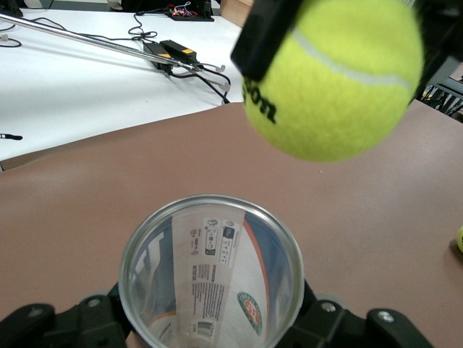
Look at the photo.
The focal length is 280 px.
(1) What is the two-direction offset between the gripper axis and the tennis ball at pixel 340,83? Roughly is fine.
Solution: right by 5 centimetres, up by 10 centimetres
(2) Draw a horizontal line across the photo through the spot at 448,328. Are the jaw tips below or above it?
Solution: above
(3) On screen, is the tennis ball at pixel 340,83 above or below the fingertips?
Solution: above
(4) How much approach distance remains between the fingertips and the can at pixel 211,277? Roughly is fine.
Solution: around 1 centimetre
